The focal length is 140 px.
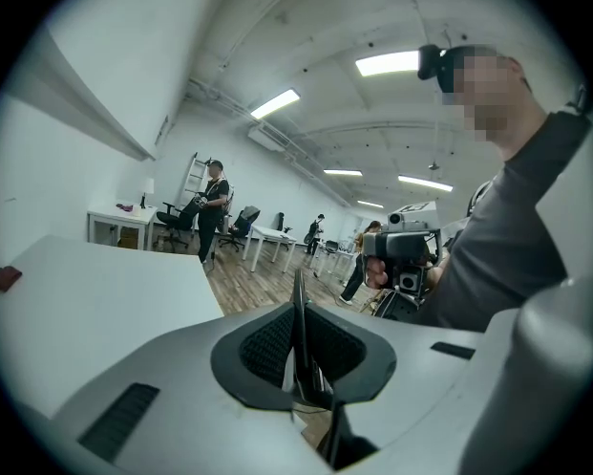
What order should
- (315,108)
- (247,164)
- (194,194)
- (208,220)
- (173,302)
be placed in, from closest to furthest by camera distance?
(173,302), (208,220), (315,108), (194,194), (247,164)

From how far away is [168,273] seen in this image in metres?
0.538

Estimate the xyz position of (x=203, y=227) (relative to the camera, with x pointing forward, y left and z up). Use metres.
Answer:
(1.898, 1.358, 0.138)

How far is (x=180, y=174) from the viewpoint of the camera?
8.285 feet

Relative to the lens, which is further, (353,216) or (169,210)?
(353,216)

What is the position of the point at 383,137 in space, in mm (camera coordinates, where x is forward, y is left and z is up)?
(2579, -1969, 2261)

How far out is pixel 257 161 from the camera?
3.628 m

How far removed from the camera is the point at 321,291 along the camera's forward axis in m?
2.575

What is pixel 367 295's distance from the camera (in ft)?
9.626

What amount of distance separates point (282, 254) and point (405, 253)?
377.6 centimetres

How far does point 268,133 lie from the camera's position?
2.981 meters

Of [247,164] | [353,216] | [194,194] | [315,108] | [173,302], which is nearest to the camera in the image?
[173,302]

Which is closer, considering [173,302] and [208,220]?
[173,302]

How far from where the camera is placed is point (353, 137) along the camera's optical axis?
117.88 inches

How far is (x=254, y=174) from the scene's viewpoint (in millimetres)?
3705

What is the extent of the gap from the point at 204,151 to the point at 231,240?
2.217 m

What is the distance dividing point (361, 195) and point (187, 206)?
20.812 feet

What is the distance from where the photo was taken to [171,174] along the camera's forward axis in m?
2.388

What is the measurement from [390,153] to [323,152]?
6.615 ft

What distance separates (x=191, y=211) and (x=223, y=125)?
2.347 metres

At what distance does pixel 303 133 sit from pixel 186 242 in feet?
12.164

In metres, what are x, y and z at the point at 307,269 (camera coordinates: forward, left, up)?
(3.503, -0.283, -0.779)

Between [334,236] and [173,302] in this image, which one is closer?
[173,302]
